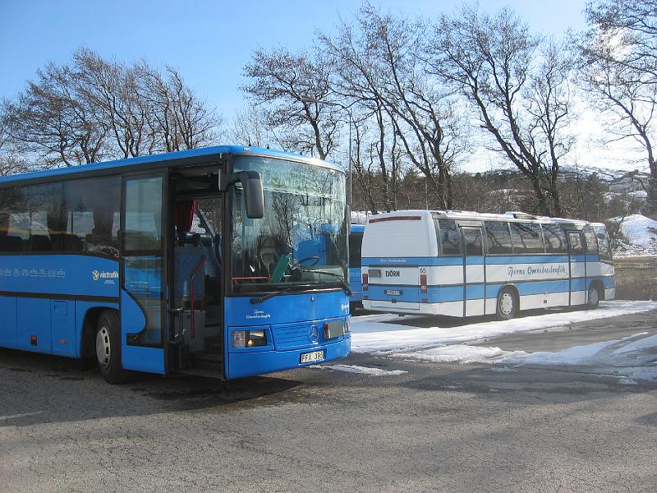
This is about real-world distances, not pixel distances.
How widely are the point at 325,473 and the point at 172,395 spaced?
3.80m

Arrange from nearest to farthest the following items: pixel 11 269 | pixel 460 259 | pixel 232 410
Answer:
pixel 232 410 → pixel 11 269 → pixel 460 259

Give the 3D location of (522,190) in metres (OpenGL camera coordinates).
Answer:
(10.02, 2.90, -32.22)

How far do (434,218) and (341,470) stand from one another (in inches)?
447

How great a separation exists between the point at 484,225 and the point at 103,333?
1125 cm

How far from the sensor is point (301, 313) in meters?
8.06

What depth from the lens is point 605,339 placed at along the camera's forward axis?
510 inches

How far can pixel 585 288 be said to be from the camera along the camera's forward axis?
20312mm

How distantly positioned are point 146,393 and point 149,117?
30021mm

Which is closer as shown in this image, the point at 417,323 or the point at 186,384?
the point at 186,384

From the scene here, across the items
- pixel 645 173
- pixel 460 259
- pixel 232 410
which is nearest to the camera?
pixel 232 410

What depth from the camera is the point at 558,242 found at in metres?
19.3

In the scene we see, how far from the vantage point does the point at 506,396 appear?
7945 millimetres

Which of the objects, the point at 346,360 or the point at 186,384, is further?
the point at 346,360

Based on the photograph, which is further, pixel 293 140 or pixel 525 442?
pixel 293 140

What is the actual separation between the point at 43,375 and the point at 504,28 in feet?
81.3

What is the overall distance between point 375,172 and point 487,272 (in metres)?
21.3

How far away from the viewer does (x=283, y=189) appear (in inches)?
319

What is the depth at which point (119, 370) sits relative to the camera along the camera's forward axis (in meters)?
8.80

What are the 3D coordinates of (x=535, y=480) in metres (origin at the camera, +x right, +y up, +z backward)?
(1.62, -1.83, -4.89)

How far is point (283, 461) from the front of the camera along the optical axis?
17.9 feet

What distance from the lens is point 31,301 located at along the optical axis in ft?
33.3

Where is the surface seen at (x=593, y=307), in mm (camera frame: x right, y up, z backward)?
(8916, -2060, -21031)
